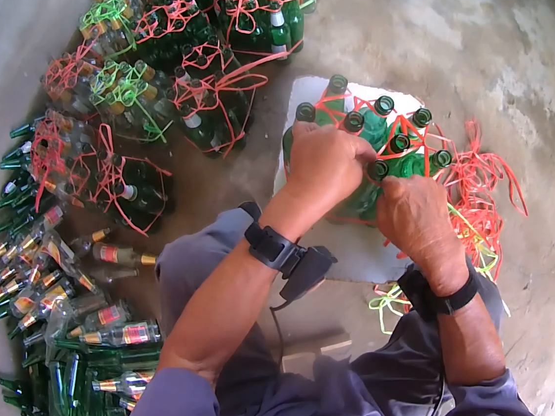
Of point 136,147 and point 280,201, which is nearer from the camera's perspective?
point 280,201

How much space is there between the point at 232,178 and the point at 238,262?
1.951 feet

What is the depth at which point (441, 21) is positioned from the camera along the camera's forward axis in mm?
950

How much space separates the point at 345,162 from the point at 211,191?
621mm

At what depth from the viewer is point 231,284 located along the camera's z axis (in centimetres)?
30.3

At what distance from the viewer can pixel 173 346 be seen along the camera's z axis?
11.25 inches

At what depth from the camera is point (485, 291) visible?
0.35 metres

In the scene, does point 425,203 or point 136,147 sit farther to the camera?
point 136,147

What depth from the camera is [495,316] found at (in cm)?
32.6

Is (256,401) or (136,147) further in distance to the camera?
(136,147)

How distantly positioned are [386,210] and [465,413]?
266mm

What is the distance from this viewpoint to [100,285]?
838 mm

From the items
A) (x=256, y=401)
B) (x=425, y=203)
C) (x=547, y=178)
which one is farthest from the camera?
(x=547, y=178)

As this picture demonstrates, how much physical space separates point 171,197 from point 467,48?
4.066 feet

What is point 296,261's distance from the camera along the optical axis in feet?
1.07

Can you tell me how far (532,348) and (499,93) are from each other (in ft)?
3.33

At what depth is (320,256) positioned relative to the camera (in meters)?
0.32

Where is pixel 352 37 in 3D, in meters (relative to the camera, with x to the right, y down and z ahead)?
(0.248, -0.606, 0.929)

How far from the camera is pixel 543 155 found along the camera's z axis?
2.736 feet

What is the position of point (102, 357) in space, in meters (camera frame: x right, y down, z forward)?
(-0.552, 0.451, 0.727)

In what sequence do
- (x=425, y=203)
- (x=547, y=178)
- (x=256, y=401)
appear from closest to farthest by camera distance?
(x=425, y=203) → (x=256, y=401) → (x=547, y=178)

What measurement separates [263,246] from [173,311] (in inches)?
6.03

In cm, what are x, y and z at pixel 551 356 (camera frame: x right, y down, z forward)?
(102.2, 63.2, 71.1)
